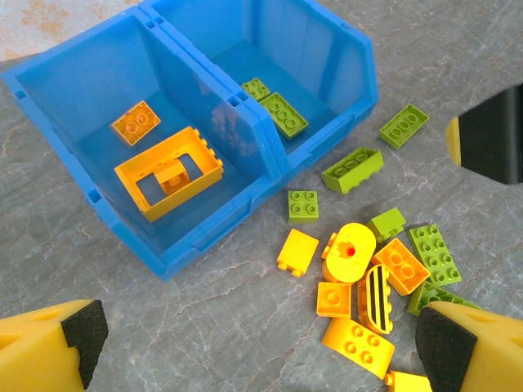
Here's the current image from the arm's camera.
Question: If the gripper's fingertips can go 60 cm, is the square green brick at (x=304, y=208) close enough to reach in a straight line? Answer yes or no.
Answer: Yes.

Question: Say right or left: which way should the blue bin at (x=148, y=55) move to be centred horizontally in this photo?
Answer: Right.

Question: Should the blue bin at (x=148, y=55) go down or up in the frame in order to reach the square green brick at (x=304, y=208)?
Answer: Down.

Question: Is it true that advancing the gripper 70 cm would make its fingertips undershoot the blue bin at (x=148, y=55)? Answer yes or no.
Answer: No.

